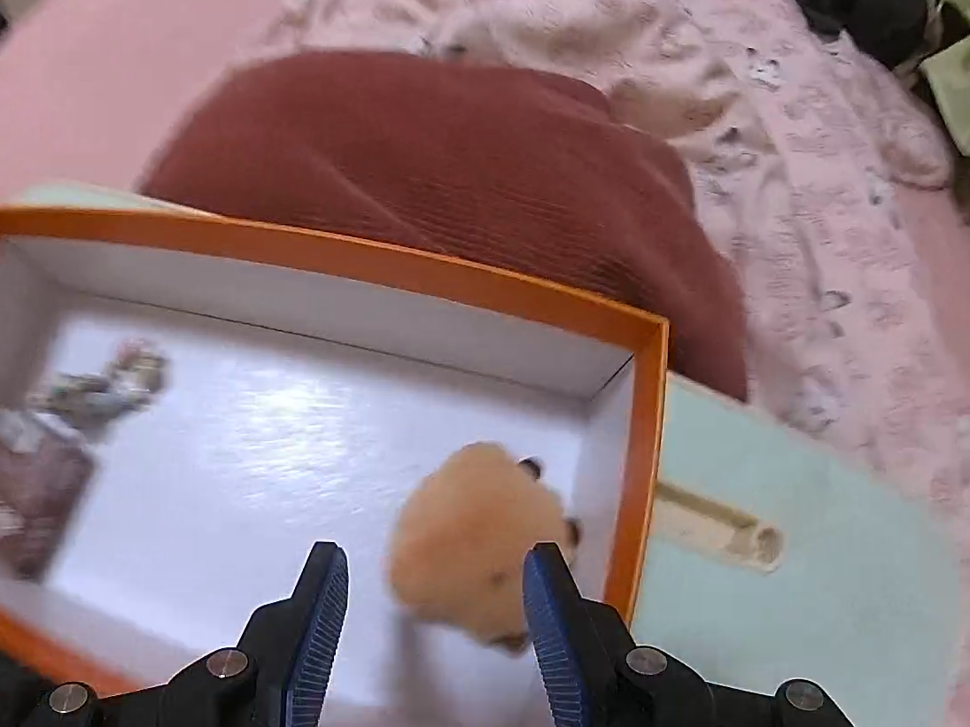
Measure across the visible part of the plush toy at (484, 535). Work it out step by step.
True size ~ 5.5 cm
Endpoints: (439, 624), (524, 459)
Apparent size = sqrt((524 - 439)**2 + (624 - 459)**2) = 186 px
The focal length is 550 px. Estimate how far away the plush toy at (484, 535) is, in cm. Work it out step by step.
Depth = focal length * true size / apparent size = 550 * 5.5 / 186 = 16.3 cm
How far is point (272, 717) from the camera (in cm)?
6.7
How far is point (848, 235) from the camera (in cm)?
36.1
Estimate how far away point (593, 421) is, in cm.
18.1
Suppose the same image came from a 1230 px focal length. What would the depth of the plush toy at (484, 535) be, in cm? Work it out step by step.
Depth = focal length * true size / apparent size = 1230 * 5.5 / 186 = 36.4 cm
